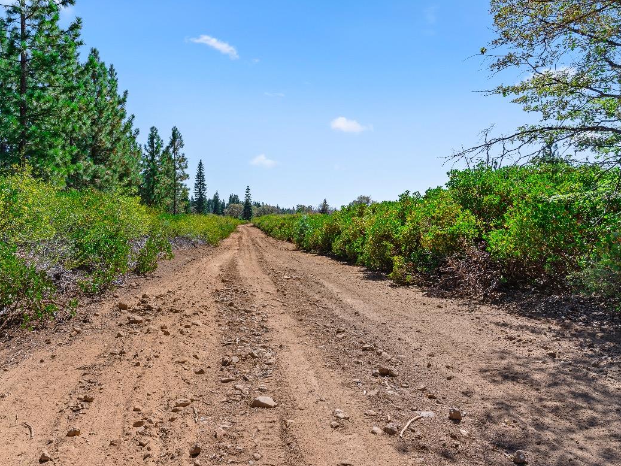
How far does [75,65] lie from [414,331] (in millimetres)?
15054

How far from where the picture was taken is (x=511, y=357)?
171 inches

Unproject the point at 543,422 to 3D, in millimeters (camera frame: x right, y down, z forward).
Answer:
(1634, 1332, 2920)

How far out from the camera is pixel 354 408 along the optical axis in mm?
2994

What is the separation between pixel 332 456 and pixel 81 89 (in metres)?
15.2

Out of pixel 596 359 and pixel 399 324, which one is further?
pixel 399 324

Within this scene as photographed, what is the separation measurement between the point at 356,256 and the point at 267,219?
37222 millimetres

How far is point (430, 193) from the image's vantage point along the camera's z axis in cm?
1084

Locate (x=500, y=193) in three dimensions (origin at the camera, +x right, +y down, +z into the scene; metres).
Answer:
(4.26, -0.93, 8.93)

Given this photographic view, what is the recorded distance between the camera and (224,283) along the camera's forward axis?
8499 mm

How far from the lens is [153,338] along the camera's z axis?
4.45 metres

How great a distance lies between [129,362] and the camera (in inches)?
149

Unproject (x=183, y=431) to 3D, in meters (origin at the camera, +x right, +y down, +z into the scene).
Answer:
(-0.87, 1.34, 2.63)

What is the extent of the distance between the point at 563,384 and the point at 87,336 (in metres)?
5.05

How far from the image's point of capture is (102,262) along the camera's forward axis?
8.09m

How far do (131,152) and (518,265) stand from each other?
31.5 meters

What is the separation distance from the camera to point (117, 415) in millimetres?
2804

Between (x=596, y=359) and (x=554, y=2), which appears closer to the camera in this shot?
(x=596, y=359)

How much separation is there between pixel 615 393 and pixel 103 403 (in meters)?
4.16

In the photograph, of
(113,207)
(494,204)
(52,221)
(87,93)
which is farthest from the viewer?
(87,93)

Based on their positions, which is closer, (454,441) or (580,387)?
(454,441)

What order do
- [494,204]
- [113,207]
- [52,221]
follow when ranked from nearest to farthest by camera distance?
[52,221], [494,204], [113,207]

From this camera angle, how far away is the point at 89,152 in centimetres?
2008
